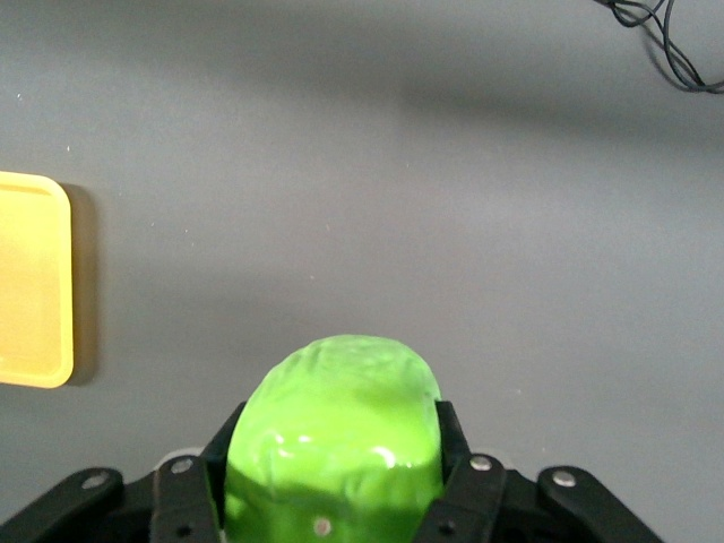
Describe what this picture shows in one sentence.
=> A shiny bright green rounded object sits between black gripper parts at the bottom of the view, over a plain grey surface with part of a yellow tray-like object at the left and a bundle of dark cable at the top right.
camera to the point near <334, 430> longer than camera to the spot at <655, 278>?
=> No
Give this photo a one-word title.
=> Gripper
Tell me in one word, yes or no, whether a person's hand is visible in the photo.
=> No
